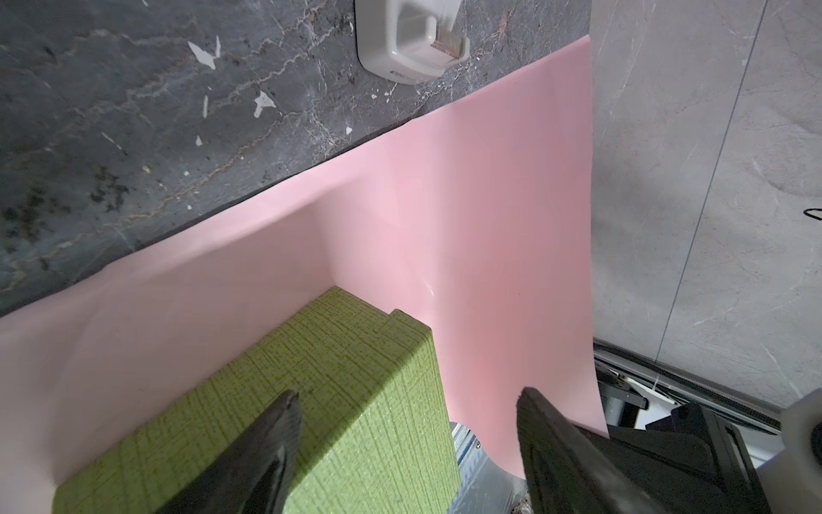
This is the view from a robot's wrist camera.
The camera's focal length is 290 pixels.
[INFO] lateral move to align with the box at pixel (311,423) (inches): 1.4 to the left
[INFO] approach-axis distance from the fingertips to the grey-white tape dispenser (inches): 4.2
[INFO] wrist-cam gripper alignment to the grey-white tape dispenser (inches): 0.1 to the right; 4.2 up
